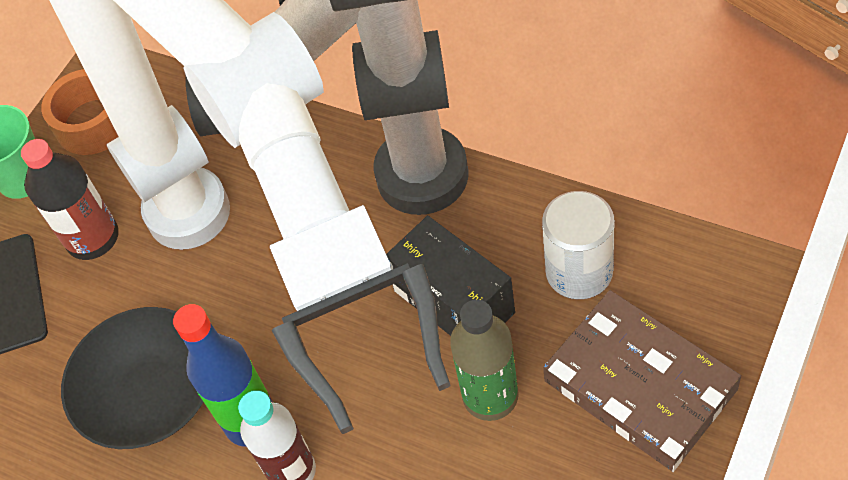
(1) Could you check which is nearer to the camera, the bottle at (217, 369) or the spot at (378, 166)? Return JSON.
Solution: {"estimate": "bottle at (217, 369)"}
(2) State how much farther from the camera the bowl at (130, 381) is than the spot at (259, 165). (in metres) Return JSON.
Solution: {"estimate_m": 0.41}
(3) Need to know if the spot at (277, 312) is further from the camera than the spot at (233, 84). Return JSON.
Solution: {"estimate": true}
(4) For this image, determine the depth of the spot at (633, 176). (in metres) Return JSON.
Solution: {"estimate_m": 2.39}
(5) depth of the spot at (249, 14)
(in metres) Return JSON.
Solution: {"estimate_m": 2.74}
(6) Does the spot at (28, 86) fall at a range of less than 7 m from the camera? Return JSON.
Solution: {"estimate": true}
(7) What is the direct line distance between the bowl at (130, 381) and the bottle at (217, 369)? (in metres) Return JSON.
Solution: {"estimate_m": 0.23}
